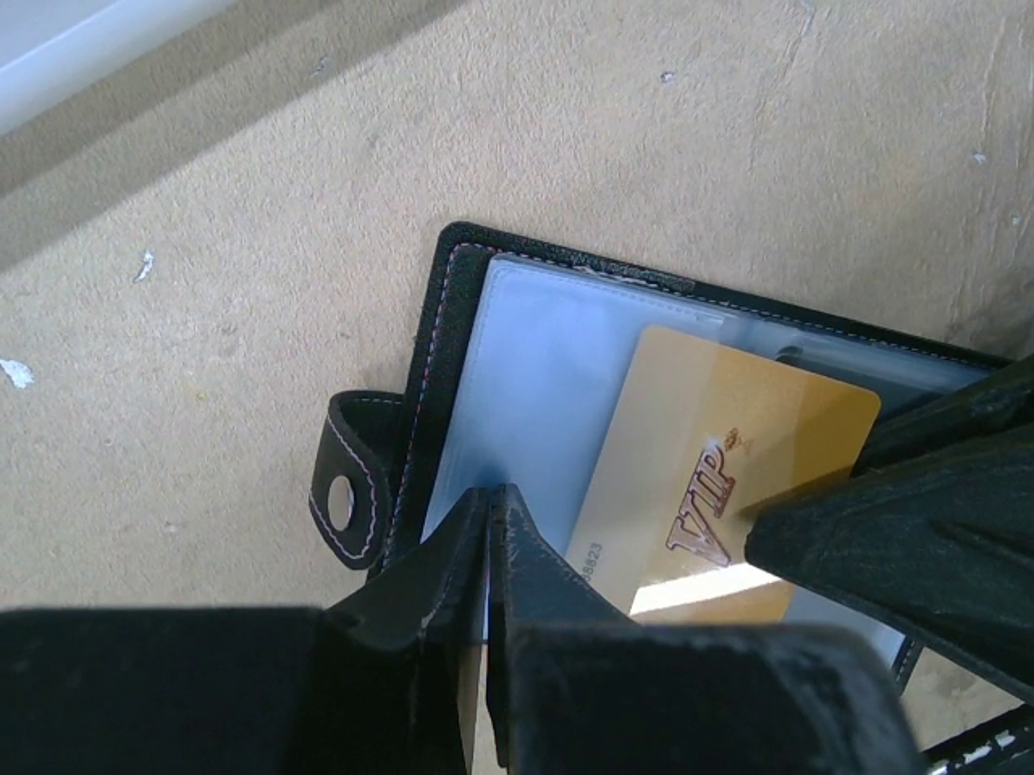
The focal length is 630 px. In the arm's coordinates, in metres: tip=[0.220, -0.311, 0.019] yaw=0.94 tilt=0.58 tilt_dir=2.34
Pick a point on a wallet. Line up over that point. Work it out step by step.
Wallet: pixel (533, 323)
Going straight down, the gripper lands at: (488, 485)
Error right in the image ≈ 0.011 m
Error up in the image ≈ 0.041 m
Image right, in the arm's axes = (cos(yaw), sin(yaw)) = (cos(0.94), sin(0.94)) = (0.590, 0.808)
Image up, in the arm's axes = (-sin(yaw), cos(yaw)) = (-0.808, 0.590)
Move = error right · image right + error up · image up = 0.011 · (0.590, 0.808) + 0.041 · (-0.808, 0.590) = (-0.027, 0.033) m
New position = tip + move = (0.220, -0.311) + (-0.027, 0.033) = (0.193, -0.278) m
Distance to move = √((-0.027)² + 0.033²) = 0.043 m
Lined up to begin with (within 0.02 m)? 0.043 ≥ 0.02, so no
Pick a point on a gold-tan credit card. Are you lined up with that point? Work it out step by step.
Gold-tan credit card: pixel (722, 431)
Going straight down, the gripper lands at: (488, 485)
Error right in the image ≈ 0.053 m
Error up in the image ≈ 0.018 m
Image right, in the arm's axes = (cos(yaw), sin(yaw)) = (cos(0.94), sin(0.94)) = (0.590, 0.808)
Image up, in the arm's axes = (-sin(yaw), cos(yaw)) = (-0.808, 0.590)
Move = error right · image right + error up · image up = 0.053 · (0.590, 0.808) + 0.018 · (-0.808, 0.590) = (0.017, 0.053) m
New position = tip + move = (0.220, -0.311) + (0.017, 0.053) = (0.237, -0.258) m
Distance to move = √(0.017² + 0.053²) = 0.056 m
Lined up (within 0.02 m)? 0.056 ≥ 0.02, so no
